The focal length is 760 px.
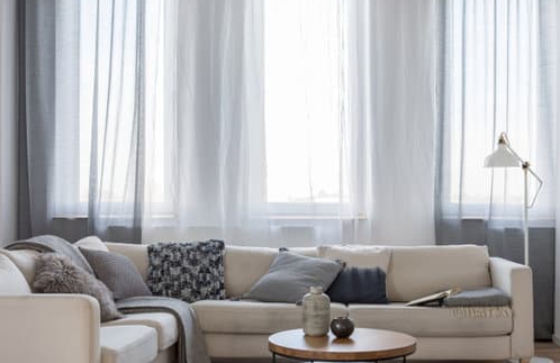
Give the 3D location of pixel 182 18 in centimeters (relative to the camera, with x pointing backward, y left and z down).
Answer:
(-564, 69, -117)

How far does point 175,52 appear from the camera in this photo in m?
5.64

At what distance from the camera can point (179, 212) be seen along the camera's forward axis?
5573 millimetres

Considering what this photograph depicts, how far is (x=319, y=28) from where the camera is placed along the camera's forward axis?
5.63m

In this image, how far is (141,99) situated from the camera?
5.63m

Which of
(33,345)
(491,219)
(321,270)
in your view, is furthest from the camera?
(491,219)

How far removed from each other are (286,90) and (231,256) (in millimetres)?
1364

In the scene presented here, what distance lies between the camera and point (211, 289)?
15.7ft

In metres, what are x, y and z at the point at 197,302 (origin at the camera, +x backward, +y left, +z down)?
(-4.47, 0.48, 0.71)

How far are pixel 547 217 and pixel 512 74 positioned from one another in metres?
1.07

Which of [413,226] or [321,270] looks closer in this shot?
[321,270]

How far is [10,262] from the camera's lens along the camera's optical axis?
3.68 meters

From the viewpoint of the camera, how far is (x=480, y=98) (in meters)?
5.53

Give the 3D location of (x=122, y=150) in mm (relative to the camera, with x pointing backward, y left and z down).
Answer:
(-5619, 1137, -222)

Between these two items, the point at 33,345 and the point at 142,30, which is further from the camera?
the point at 142,30

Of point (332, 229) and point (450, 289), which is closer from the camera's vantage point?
point (450, 289)

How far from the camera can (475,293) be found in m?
4.38

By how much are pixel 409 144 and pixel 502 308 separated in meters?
1.63

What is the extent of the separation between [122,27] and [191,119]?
0.83 metres

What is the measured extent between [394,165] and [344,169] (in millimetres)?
360

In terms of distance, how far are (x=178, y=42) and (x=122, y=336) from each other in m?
2.85

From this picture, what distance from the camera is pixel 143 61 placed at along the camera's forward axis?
5.65 meters

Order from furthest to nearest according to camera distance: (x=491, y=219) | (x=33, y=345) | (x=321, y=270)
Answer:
(x=491, y=219), (x=321, y=270), (x=33, y=345)
